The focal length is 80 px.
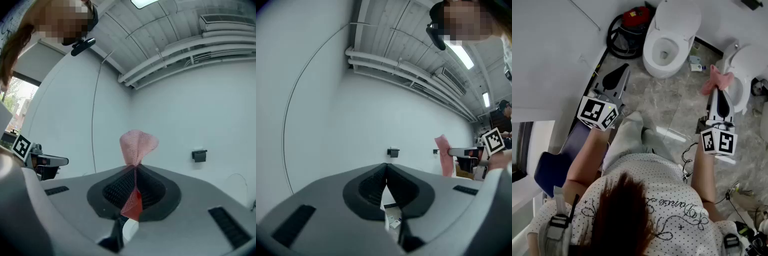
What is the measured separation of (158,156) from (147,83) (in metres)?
1.41

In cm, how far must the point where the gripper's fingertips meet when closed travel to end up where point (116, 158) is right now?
111.1

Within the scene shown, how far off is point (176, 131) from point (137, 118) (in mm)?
770

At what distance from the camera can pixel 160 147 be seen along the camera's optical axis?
3.507 feet

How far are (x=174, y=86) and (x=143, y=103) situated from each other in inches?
26.41

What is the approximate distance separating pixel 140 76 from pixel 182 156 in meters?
1.50

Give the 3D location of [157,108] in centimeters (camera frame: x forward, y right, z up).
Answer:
(123.2, 50.6, 33.8)

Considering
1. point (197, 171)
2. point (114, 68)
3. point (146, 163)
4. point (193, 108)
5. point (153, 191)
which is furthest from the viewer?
point (114, 68)

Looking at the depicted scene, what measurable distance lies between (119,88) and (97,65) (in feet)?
1.96

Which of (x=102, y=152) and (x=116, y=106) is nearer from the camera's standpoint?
(x=102, y=152)

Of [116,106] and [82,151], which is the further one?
[116,106]

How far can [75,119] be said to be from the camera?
2.537ft

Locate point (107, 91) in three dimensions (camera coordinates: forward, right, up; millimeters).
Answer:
(1173, -351, 597)

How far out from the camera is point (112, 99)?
124.1cm

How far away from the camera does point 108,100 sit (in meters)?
1.18

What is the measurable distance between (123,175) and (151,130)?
4.017ft

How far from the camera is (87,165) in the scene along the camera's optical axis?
78.4 cm

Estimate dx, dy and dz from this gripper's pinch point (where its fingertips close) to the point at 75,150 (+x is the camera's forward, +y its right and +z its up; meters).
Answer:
(0.616, -0.569, -0.189)

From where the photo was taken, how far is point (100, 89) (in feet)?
3.50

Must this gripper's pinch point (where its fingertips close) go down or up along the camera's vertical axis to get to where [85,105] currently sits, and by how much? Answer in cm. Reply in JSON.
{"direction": "up", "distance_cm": 32.9}

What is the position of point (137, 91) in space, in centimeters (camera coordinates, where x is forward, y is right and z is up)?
(164.1, 21.5, 85.6)

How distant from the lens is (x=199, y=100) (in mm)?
779

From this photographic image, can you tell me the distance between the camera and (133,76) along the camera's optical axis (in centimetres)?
139.5

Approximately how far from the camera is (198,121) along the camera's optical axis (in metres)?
0.77

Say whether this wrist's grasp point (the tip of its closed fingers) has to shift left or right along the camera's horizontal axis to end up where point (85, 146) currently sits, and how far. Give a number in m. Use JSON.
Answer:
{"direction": "left", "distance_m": 0.496}

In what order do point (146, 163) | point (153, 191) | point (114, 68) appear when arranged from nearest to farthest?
point (153, 191), point (146, 163), point (114, 68)

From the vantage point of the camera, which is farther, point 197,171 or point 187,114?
point 187,114
